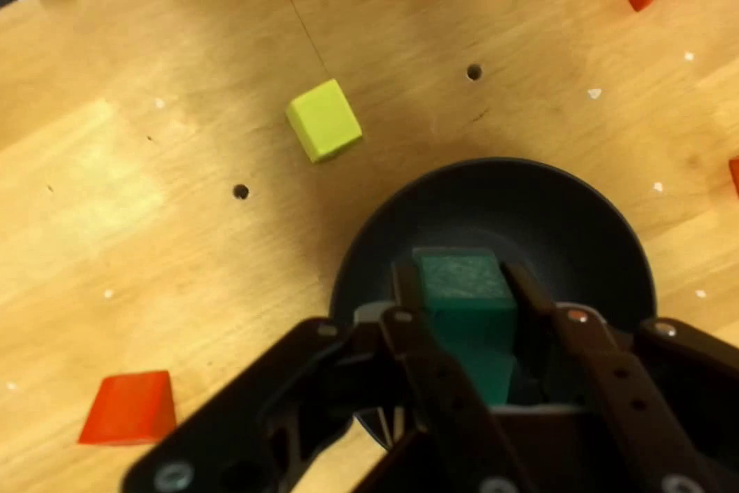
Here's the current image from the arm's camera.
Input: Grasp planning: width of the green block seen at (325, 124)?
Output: 0.03 m
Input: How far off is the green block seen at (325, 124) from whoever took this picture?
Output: 0.28 m
